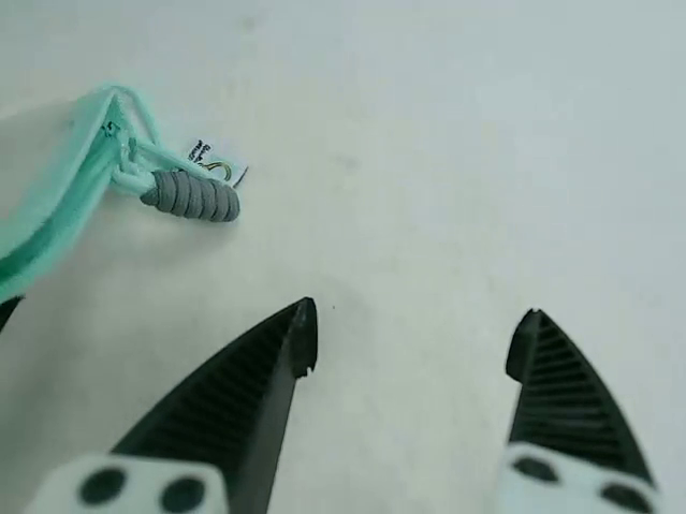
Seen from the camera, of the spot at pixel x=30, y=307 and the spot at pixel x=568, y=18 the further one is the spot at pixel x=568, y=18.
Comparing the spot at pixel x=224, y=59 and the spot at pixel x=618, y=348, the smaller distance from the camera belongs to the spot at pixel x=618, y=348.
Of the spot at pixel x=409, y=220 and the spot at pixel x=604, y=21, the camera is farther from the spot at pixel x=604, y=21.
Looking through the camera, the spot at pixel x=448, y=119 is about 25.8 centimeters away.
